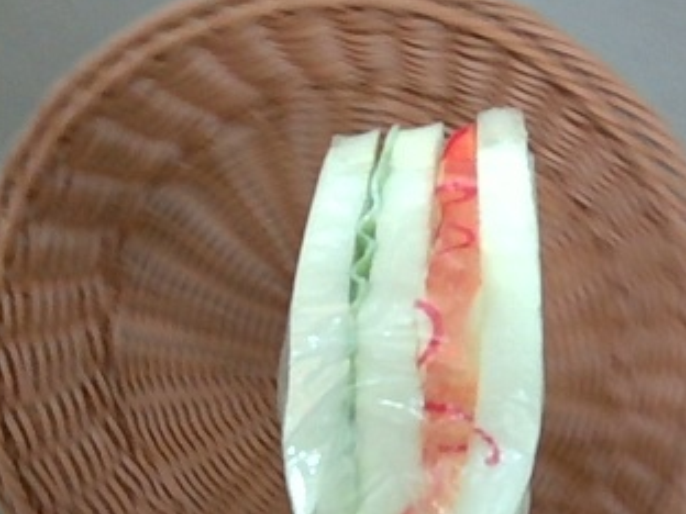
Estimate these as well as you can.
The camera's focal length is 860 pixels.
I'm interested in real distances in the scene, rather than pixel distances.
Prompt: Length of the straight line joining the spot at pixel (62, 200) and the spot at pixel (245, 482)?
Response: 13.6 cm or so.

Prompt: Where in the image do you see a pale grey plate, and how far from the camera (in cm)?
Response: There isn't a pale grey plate in this view.

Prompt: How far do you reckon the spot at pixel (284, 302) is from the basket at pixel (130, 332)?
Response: Close to 6.7 cm.

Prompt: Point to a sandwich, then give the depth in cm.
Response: (416, 372), 14.5 cm

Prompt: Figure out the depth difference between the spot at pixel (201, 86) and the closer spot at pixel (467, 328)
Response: That's about 18.9 cm.

